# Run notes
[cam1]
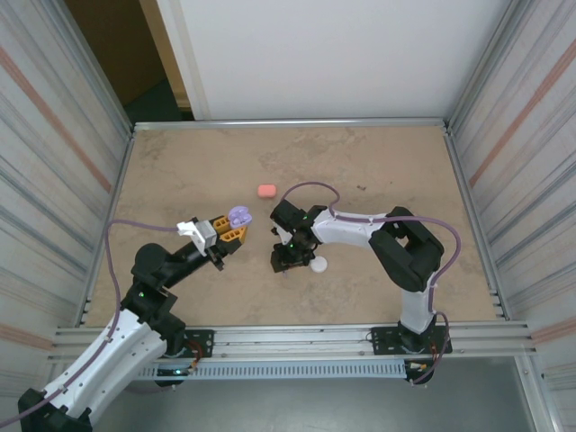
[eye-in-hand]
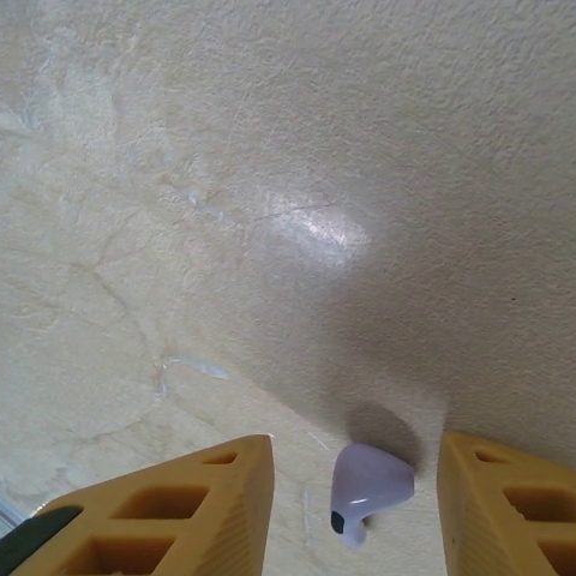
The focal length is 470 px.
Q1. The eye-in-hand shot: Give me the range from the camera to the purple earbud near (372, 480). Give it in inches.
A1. Maybe 3.4 inches.

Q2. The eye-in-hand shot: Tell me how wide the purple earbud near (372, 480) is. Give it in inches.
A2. Somewhere near 0.7 inches.

